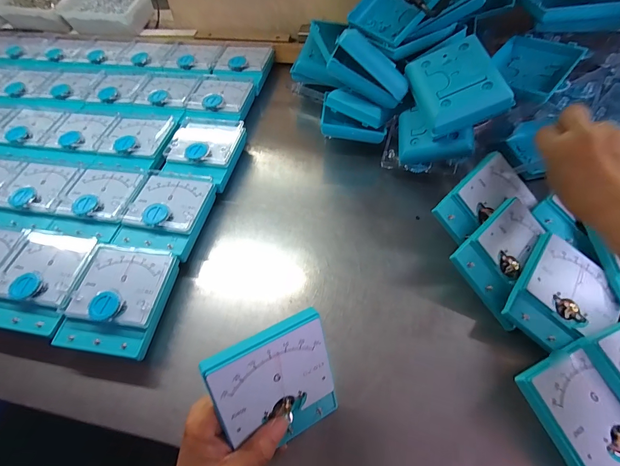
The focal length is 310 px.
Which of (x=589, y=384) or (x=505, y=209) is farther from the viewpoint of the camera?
(x=505, y=209)

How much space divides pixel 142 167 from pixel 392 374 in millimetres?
419

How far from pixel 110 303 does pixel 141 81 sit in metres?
0.427

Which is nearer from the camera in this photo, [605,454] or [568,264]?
[605,454]

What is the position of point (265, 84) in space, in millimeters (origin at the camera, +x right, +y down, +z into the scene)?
(-87, -284, 599)

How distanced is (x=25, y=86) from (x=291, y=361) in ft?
2.357

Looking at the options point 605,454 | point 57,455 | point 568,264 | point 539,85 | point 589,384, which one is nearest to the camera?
point 605,454

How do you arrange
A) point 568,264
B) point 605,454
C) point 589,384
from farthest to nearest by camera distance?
point 568,264
point 589,384
point 605,454

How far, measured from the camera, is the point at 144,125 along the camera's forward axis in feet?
1.633

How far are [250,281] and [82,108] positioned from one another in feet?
1.500

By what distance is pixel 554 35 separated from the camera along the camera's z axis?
0.461m

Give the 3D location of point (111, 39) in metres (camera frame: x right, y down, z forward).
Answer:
(-0.416, -0.404, 0.646)

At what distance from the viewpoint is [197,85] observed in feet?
1.777

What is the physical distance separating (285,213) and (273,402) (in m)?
0.242

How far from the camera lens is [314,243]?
404 mm

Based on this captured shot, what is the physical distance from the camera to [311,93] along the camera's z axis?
56.2 cm

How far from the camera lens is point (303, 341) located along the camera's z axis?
0.250m

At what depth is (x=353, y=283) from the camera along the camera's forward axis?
370 millimetres

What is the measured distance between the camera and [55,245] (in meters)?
0.375

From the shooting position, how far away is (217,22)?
0.624 metres

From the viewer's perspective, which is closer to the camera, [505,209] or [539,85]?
[505,209]

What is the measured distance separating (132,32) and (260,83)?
32.1 cm

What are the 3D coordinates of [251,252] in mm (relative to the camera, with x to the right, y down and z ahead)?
(-74, 25, 398)
